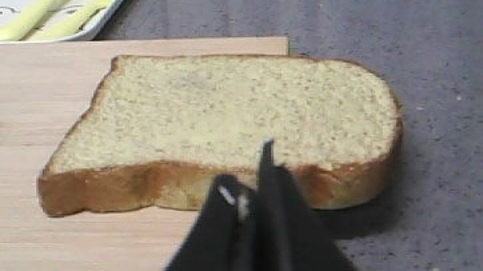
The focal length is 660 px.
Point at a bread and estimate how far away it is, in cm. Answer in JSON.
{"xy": [234, 118], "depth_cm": 28.0}
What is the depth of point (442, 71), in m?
0.395
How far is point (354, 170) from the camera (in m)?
0.244
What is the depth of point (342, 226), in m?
0.263
